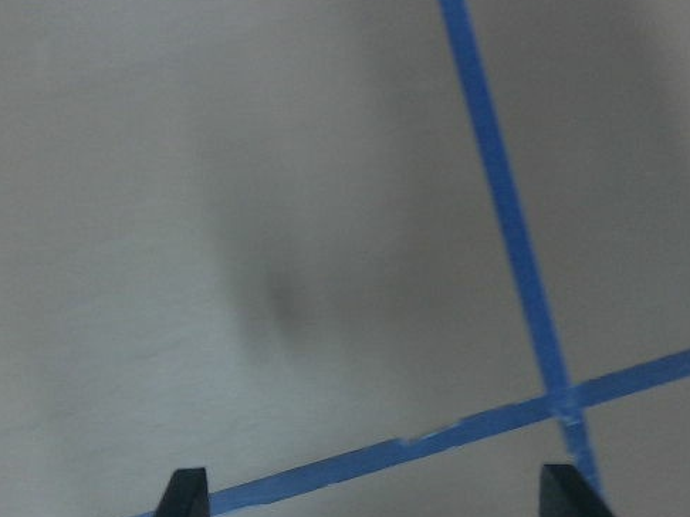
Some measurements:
- i need the depth for point (x=205, y=441)
- about 25.1 cm
- Estimate the distance between the camera and point (x=477, y=411).
- about 25.6 cm
- Tell me how far into the scene point (x=508, y=416) sits, measured from the camera.
- about 25.6 cm
- what is distance of point (x=623, y=203) to the camera
- about 25.8 cm
- Under 10 cm from the camera, point (x=54, y=219)? Return a boolean.
- false
- How far does point (x=54, y=219) sit from point (x=205, y=441)?
- about 10.3 cm
